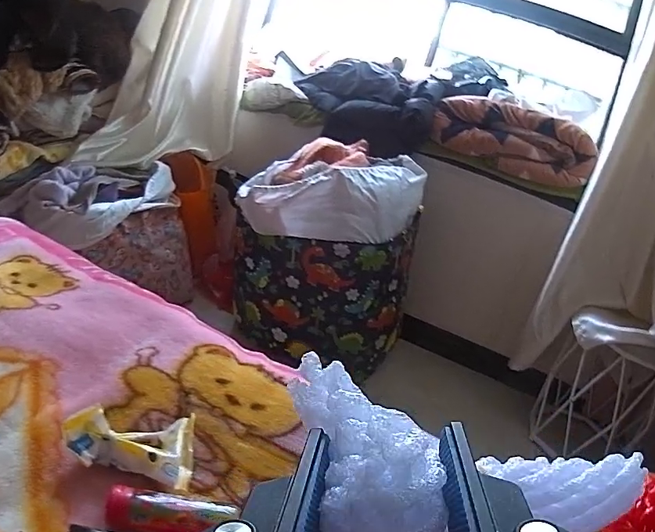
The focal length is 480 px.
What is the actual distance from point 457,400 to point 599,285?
568 millimetres

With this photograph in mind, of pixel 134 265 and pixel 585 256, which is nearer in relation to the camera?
pixel 585 256

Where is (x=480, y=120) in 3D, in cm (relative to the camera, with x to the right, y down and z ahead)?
(48.4, -48.9, 147.6)

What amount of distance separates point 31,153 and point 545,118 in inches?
67.60

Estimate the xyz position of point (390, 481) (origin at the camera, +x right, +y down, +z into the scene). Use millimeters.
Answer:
(14, 49, 101)

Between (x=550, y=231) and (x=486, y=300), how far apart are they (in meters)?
0.321

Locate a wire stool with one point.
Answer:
[608,397]

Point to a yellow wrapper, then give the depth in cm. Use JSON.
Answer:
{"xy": [131, 447], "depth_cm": 32.6}

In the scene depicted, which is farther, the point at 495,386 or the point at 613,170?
the point at 495,386

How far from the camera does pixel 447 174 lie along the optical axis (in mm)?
1510

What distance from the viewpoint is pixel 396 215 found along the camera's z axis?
1275 millimetres

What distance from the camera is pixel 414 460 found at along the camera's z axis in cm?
10.8

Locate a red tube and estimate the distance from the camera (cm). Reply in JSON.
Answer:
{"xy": [170, 508], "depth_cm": 28.2}

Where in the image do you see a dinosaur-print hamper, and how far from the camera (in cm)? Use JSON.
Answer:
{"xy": [326, 295], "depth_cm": 127.8}

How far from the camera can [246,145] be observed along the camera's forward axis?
1.817 m

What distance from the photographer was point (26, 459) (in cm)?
29.8

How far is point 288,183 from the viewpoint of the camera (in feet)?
4.111

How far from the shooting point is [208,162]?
1.751 m

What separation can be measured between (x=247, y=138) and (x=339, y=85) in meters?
0.403

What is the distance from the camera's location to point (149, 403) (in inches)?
15.78
